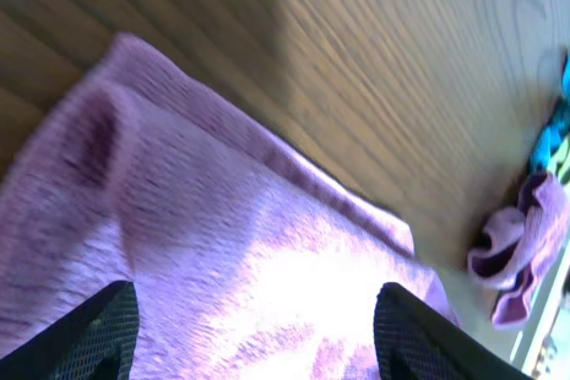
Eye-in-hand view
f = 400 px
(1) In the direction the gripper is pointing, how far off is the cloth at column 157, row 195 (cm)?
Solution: 3.9 cm
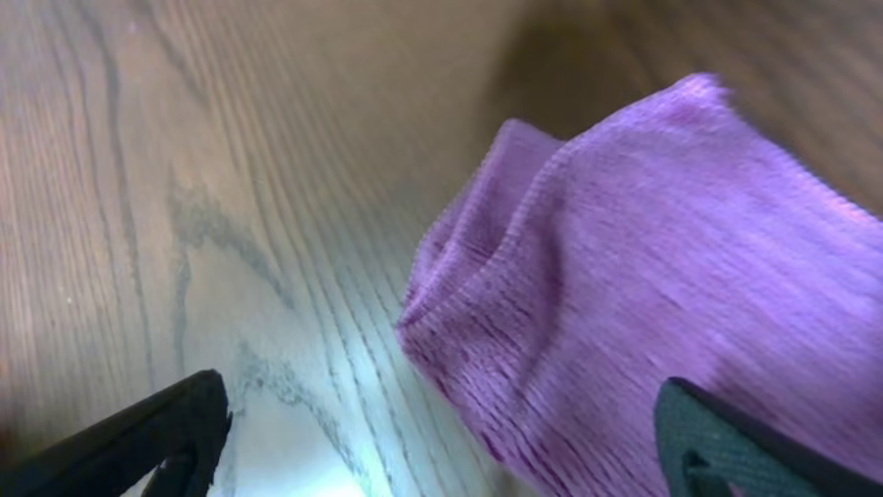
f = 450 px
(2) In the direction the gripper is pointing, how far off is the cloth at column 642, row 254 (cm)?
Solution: 4.3 cm
